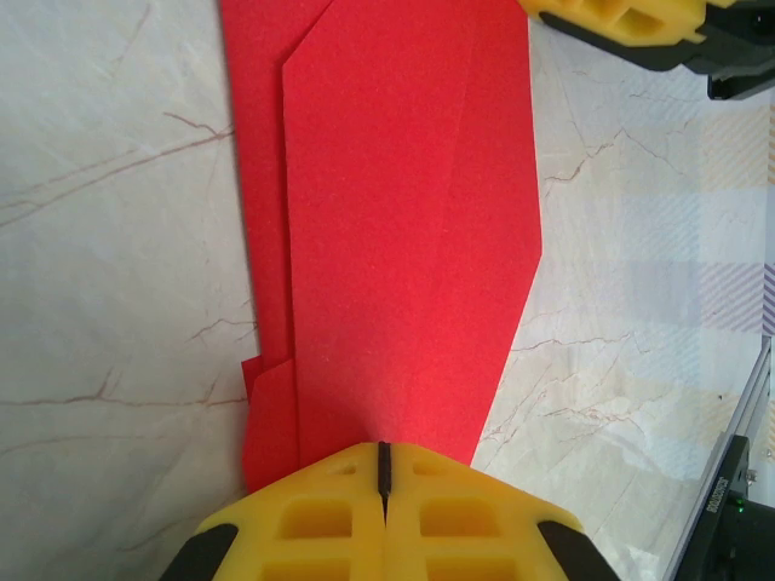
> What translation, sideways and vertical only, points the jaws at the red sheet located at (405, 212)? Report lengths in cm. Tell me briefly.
That's 0.4 cm right and 4.5 cm up.
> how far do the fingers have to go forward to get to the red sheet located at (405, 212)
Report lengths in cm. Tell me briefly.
The red sheet located at (405, 212): 2.5 cm.
